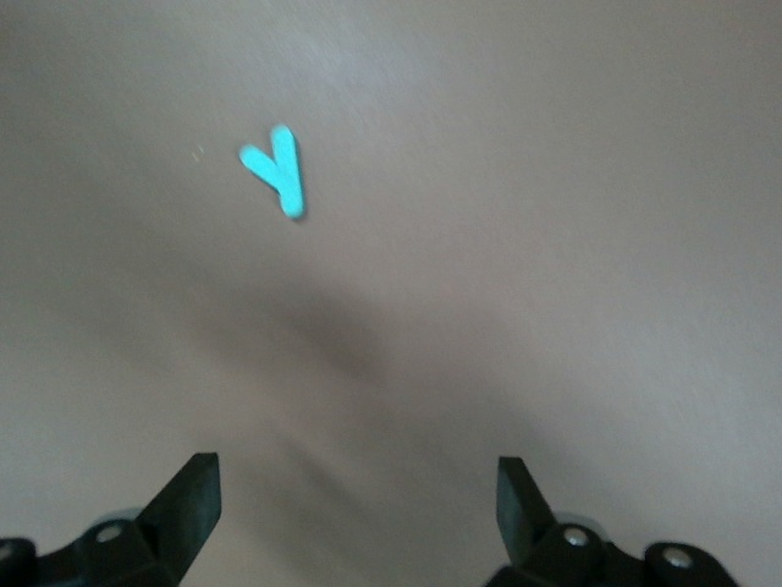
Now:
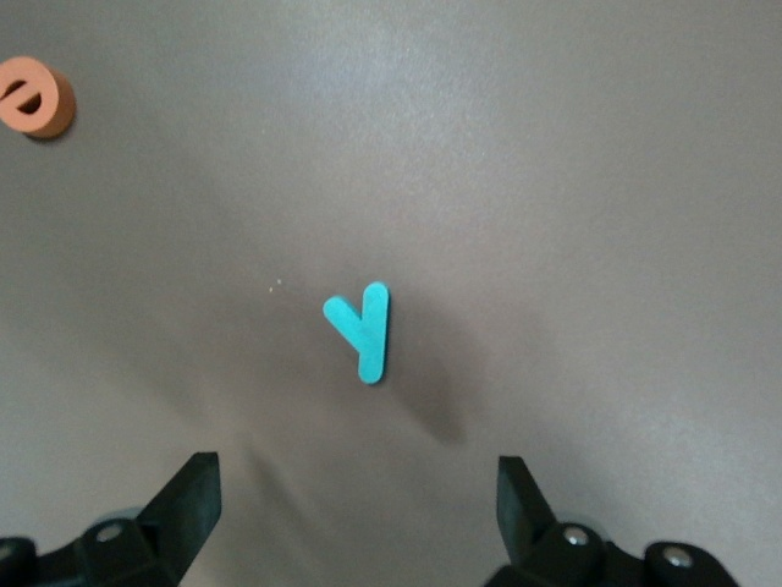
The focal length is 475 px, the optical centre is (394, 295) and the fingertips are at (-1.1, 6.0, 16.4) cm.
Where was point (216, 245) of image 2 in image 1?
[136, 125]
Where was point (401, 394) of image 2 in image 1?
[323, 223]
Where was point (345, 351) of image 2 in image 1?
[267, 191]
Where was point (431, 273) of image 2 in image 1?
[327, 110]
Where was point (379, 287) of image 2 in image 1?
[283, 129]
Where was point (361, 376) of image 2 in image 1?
[285, 211]
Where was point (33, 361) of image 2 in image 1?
out of view
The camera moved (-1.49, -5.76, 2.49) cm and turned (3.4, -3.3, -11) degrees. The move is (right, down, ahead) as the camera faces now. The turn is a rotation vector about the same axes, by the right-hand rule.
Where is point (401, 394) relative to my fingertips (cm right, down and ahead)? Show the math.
Match in image 1: (323, 223)
Lens distortion: small
Without the rotation = (323, 223) rotated by (-3.4, 3.3, 11) degrees = (363, 242)
Disparity in y = 242 − 394 = -152 px
Pixels from centre = 242 − 295 = -53 px
Depth = (focal length × move down − pixels from centre × move ahead) / disparity = (475 × (-5.76) − (-53) × 2.49) / (-152) = (-2736 − (-131.97)) / (-152) = -2604.03 / (-152) = 17.1 cm
Right of the camera = (x − centre x) × depth / focal length = (401 − 394) × 17.1 / 475 = 0.3 cm
Down from the camera = (y − centre y) × depth / focal length = (394 − 295) × 17.1 / 475 = 3.6 cm
From the fingertips = (right, down, depth) − fingertips = (0.3, 3.6, 17.1) − (-1.1, 6.0, 16.4) = (1.4, -2.4, 0.7) cm
Between the fingers? no
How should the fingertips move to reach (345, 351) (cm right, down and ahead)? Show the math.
Match in image 1: (267, 191)
Lens distortion: small
Without the rotation = (267, 191) rotated by (-3.4, 3.3, 11) degrees = (316, 202)
Disparity in y = 202 − 351 = -149 px
Pixels from centre = 202 − 295 = -93 px
Depth = (focal length × move down − pixels from centre × move ahead) / disparity = (475 × (-5.76) − (-93) × 2.49) / (-149) = (-2736 − (-231.57)) / (-149) = -2504.43 / (-149) = 16.8 cm
Right of the camera = (x − centre x) × depth / focal length = (345 − 394) × 16.8 / 475 = -1.7 cm
Down from the camera = (y − centre y) × depth / focal length = (351 − 295) × 16.8 / 475 = 2.0 cm
From the fingertips = (right, down, depth) − fingertips = (-1.7, 2.0, 16.8) − (-1.1, 6.0, 16.4) = (-0.6, -4.0, 0.4) cm
Between the fingers? no
